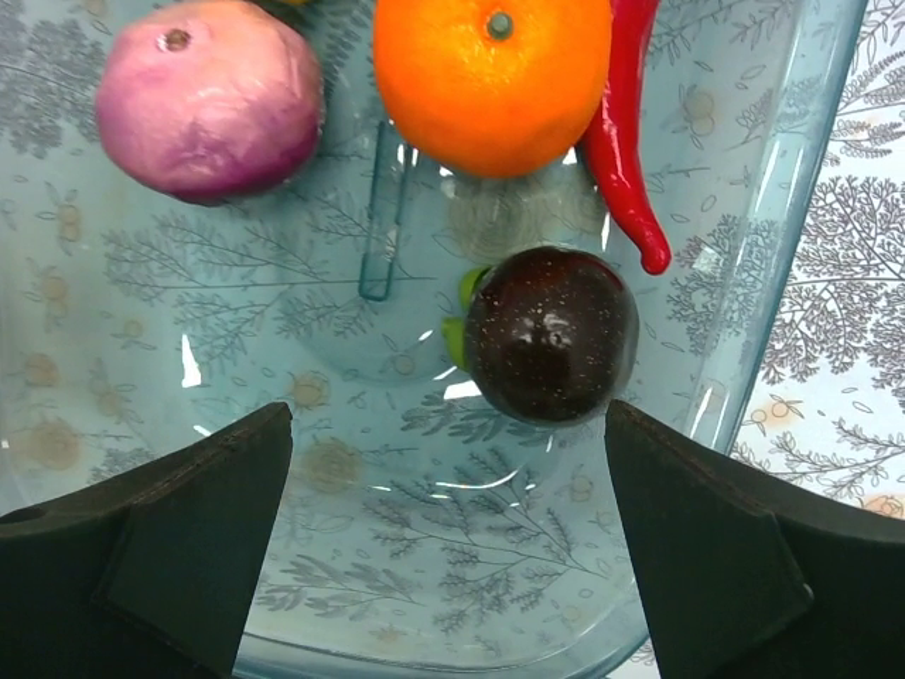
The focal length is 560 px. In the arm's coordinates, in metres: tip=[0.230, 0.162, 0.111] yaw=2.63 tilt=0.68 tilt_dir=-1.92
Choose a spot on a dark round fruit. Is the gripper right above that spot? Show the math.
Dark round fruit: pixel (552, 324)
Spot straight below the gripper: (466, 375)
Error right in the image ~ 0.028 m
Error up in the image ~ 0.020 m
Image right, in the arm's axes = (cos(yaw), sin(yaw)) = (cos(2.63), sin(2.63)) = (-0.872, 0.490)
Image up, in the arm's axes = (-sin(yaw), cos(yaw)) = (-0.490, -0.872)
Move = error right * image right + error up * image up = 0.028 * (-0.872, 0.490) + 0.020 * (-0.490, -0.872) = (-0.034, -0.004) m
New position = tip + move = (0.230, 0.162) + (-0.034, -0.004) = (0.196, 0.158) m
Distance to move = sqrt((-0.034)**2 + (-0.004)**2) = 0.034 m
Lined up (within 0.02 m)? 0.034 >= 0.02, so no
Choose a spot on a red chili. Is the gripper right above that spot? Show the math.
Red chili: pixel (608, 144)
Spot straight below the gripper: (466, 375)
Error right in the image ~ 0.047 m
Error up in the image ~ 0.079 m
Image right, in the arm's axes = (cos(yaw), sin(yaw)) = (cos(2.63), sin(2.63)) = (-0.872, 0.490)
Image up, in the arm's axes = (-sin(yaw), cos(yaw)) = (-0.490, -0.872)
Move = error right * image right + error up * image up = 0.047 * (-0.872, 0.490) + 0.079 * (-0.490, -0.872) = (-0.080, -0.046) m
New position = tip + move = (0.230, 0.162) + (-0.080, -0.046) = (0.150, 0.116) m
Distance to move = sqrt((-0.080)**2 + (-0.046)**2) = 0.092 m
Lined up (within 0.02 m)? 0.092 >= 0.02, so no
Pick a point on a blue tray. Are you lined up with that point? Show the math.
Blue tray: pixel (447, 543)
Spot straight below the gripper: (466, 375)
Error right in the image ~ -0.015 m
Error up in the image ~ -0.099 m
Image right, in the arm's axes = (cos(yaw), sin(yaw)) = (cos(2.63), sin(2.63)) = (-0.872, 0.490)
Image up, in the arm's axes = (-sin(yaw), cos(yaw)) = (-0.490, -0.872)
Move = error right * image right + error up * image up = -0.015 * (-0.872, 0.490) + (-0.099) * (-0.490, -0.872) = (0.062, 0.079) m
New position = tip + move = (0.230, 0.162) + (0.062, 0.079) = (0.292, 0.241) m
Distance to move = sqrt(0.062**2 + 0.079**2) = 0.100 m
Lined up (within 0.02 m)? 0.100 >= 0.02, so no
